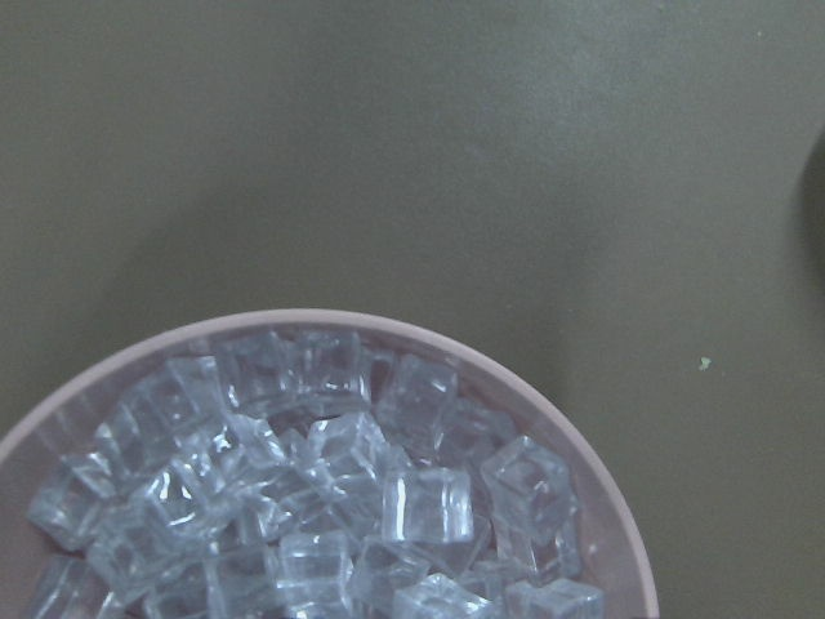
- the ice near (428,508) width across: 2.8 centimeters
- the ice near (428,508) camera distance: 19.5 centimeters
